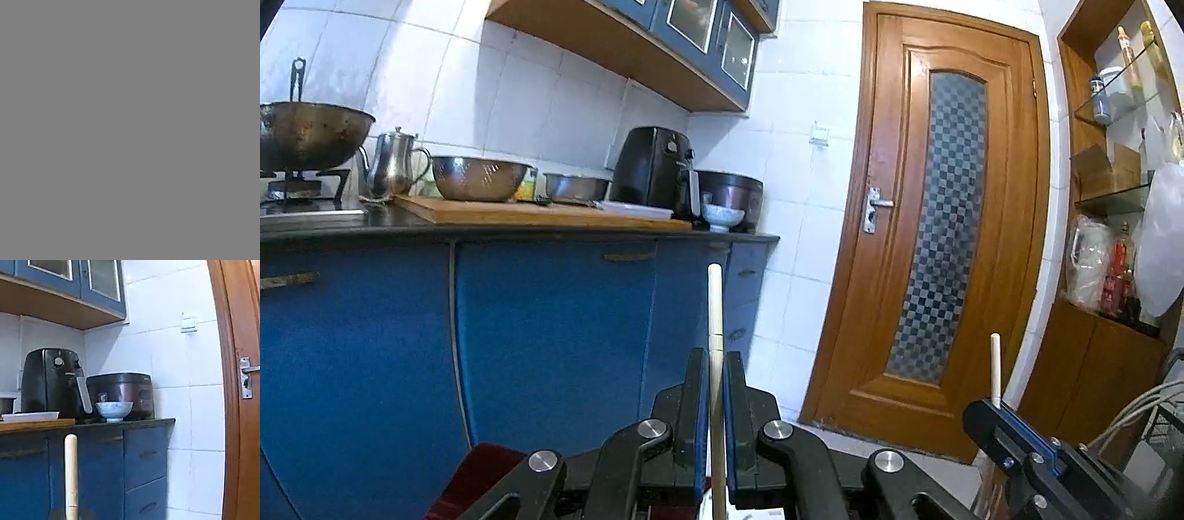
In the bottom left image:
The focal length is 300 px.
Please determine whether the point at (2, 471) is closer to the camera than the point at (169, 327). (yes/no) Yes
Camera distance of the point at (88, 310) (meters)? 1.42
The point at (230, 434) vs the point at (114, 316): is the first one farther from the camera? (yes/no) No
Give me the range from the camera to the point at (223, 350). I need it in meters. 1.35
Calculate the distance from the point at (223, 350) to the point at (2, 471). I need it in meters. 1.08
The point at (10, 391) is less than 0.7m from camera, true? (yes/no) No
